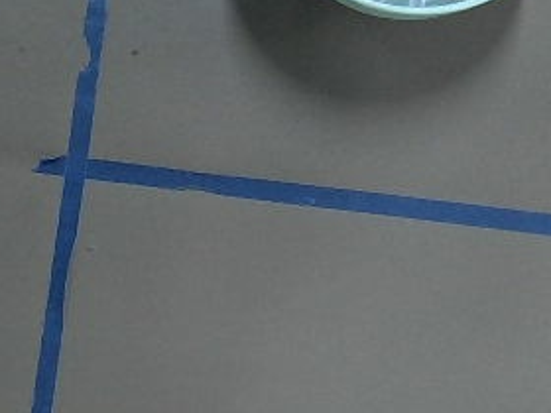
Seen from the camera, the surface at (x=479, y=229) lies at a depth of 43.2 centimeters.
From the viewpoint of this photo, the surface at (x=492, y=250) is 43.1 centimeters away.
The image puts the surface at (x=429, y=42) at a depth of 43.9 centimeters.
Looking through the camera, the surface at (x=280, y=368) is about 42.1 centimeters away.
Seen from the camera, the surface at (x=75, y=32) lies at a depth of 43.3 centimeters.
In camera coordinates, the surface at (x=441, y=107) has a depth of 43.6 centimeters.
